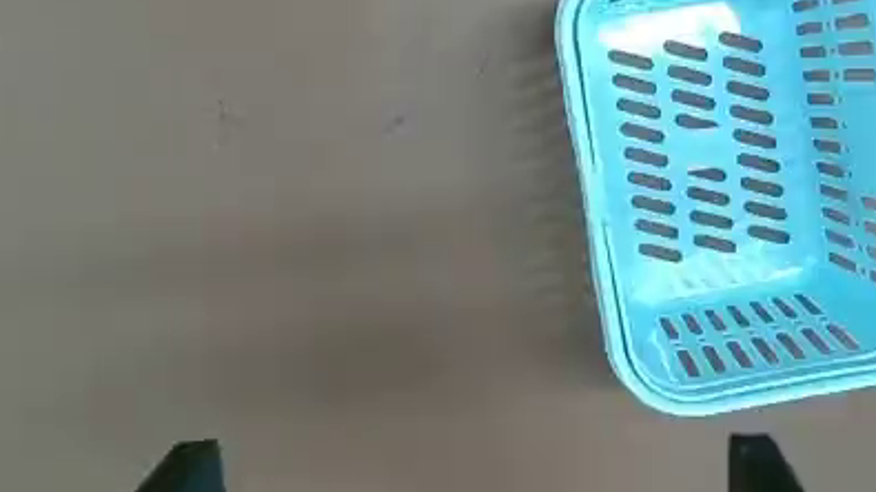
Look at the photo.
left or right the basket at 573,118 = right
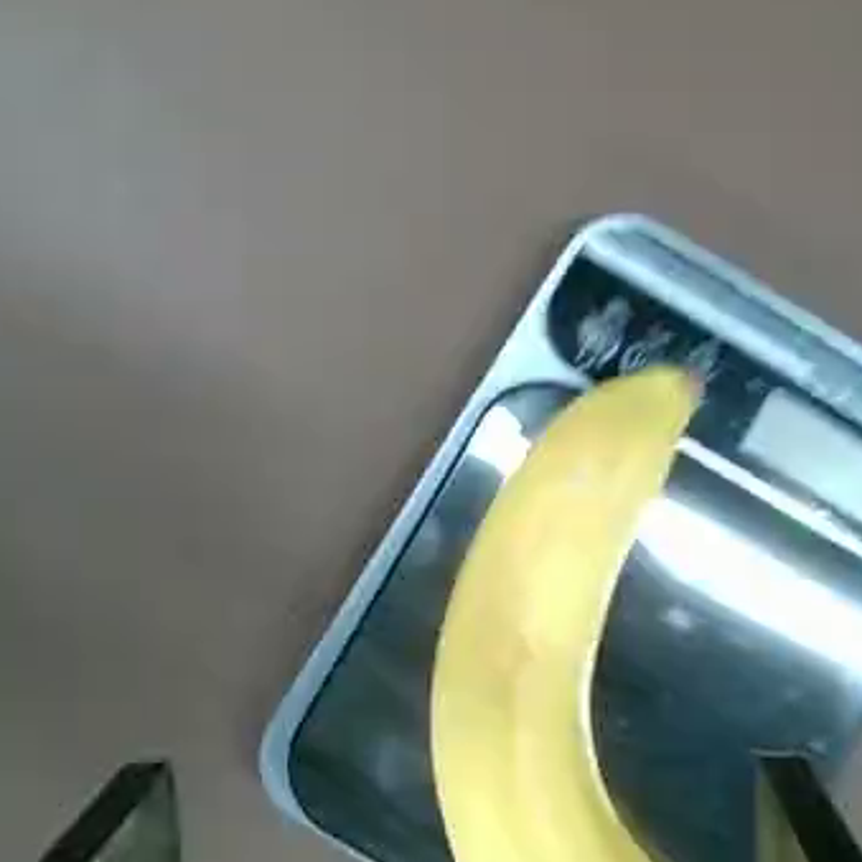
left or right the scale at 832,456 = right
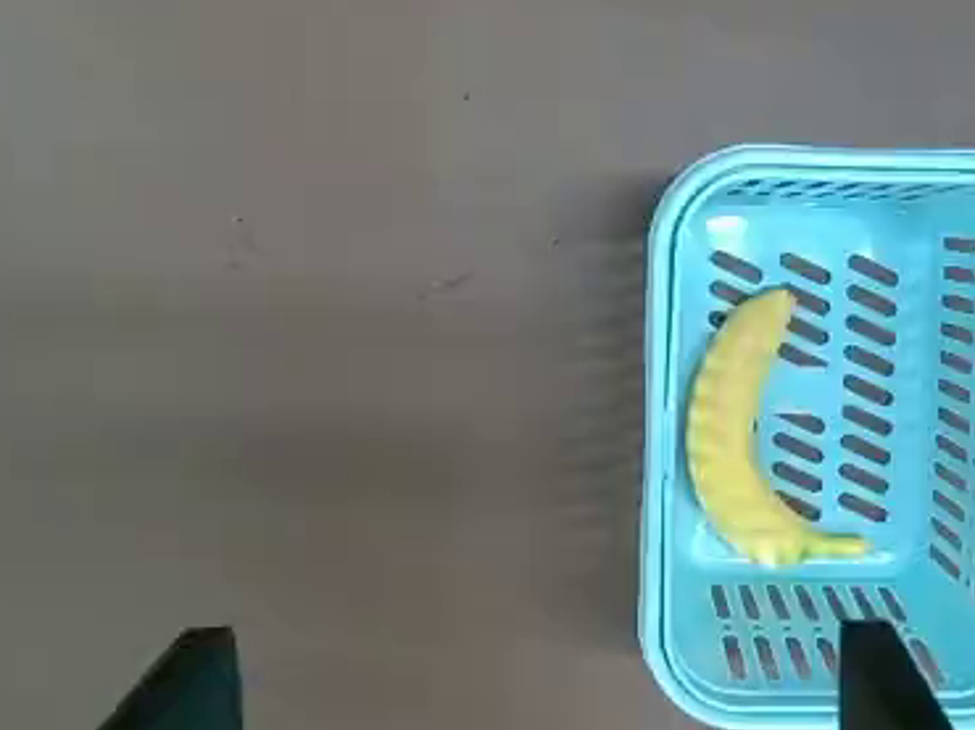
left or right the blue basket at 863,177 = right
